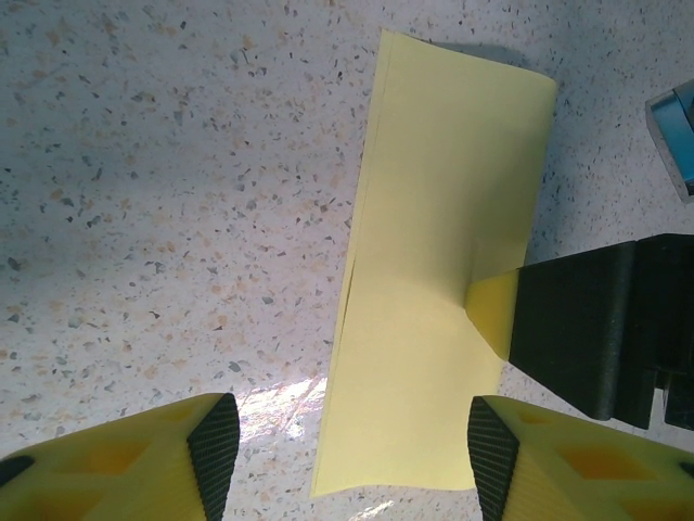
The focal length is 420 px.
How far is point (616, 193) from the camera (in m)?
0.288
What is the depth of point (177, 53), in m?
0.127
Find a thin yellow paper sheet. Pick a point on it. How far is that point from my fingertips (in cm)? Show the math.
Where the fingertips would meet: at (352, 415), depth ≈ 9.3 cm
Thin yellow paper sheet: at (459, 130), depth ≈ 19.7 cm
Forward = object depth - fingertip depth = 19.7 - 9.3 = 10.4 cm
Right of the fingertips ≈ 5.1 cm
Down from the fingertips ≈ -9.4 cm
Distance = sqrt(forward^2 + right^2 + down^2) = sqrt(10.4^2 + 5.1^2 + (-9.4)^2) = 14.9 cm
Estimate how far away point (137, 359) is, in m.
0.134
